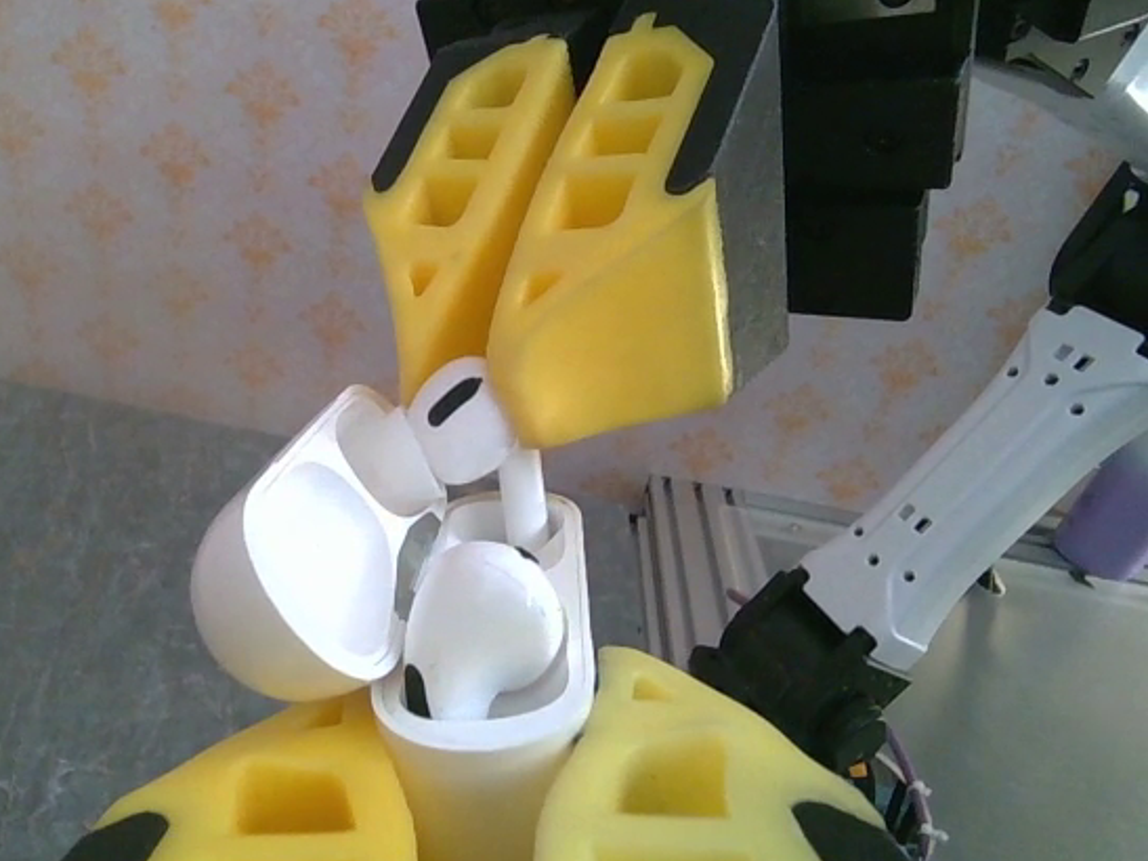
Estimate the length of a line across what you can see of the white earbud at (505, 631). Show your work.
Physical size ~ 1.5 cm
Endpoints: (406, 631), (563, 631)
Size in the image = 563 - 406 = 157 px
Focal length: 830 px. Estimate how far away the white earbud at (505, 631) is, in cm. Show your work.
Depth = focal length * physical size / size in the image = 830 * 1.5 / 157 = 7.9 cm
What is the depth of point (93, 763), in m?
0.455
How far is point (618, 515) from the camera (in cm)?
72.7
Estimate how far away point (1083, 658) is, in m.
0.664
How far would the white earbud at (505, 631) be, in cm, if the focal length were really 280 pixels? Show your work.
Depth = focal length * physical size / size in the image = 280 * 1.5 / 157 = 2.7 cm
